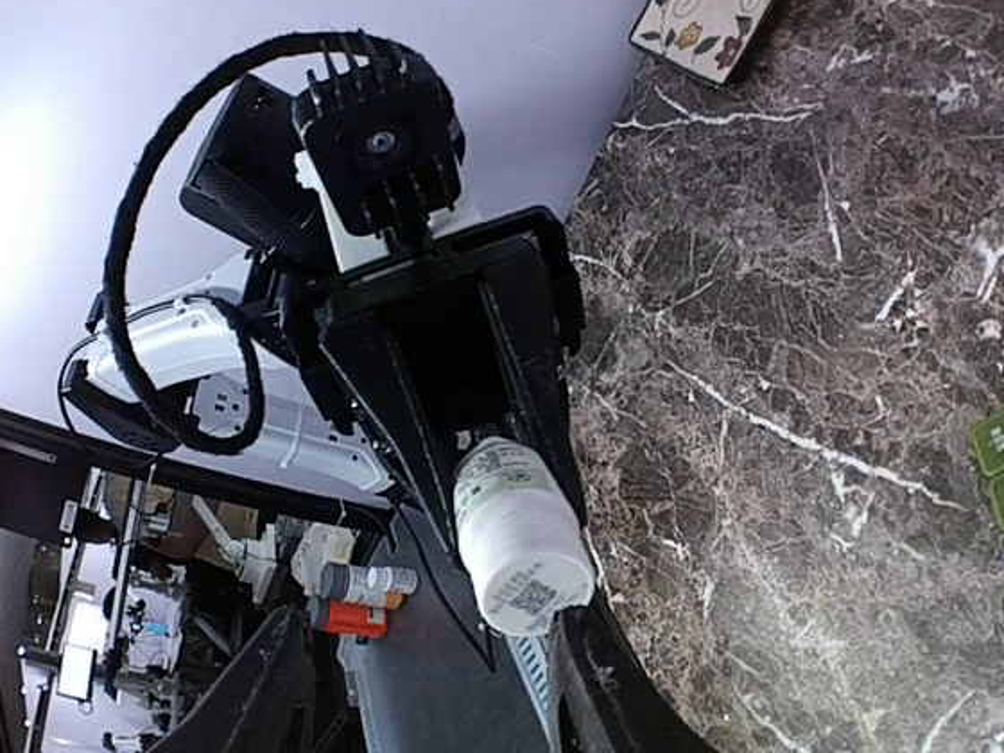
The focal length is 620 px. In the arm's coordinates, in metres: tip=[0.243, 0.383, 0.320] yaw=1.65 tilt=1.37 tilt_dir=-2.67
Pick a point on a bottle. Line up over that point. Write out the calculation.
Bottle: at (519, 529)
Spot straight below the gripper: (964, 609)
Error right in the image ~ -0.007 m
Error up in the image ~ 0.027 m
Image right, in the arm's axes = (cos(yaw), sin(yaw)) = (cos(1.65), sin(1.65)) = (-0.079, 0.997)
Image up, in the arm's axes = (-sin(yaw), cos(yaw)) = (-0.997, -0.079)
Move = error right * image right + error up * image up = -0.007 * (-0.079, 0.997) + 0.027 * (-0.997, -0.079) = (-0.026, -0.009) m
New position = tip + move = (0.243, 0.383) + (-0.026, -0.009) = (0.217, 0.374) m
Distance to move = sqrt((-0.026)**2 + (-0.009)**2) = 0.028 m
Already lined up (within 0.02 m)? 0.028 >= 0.02, so no
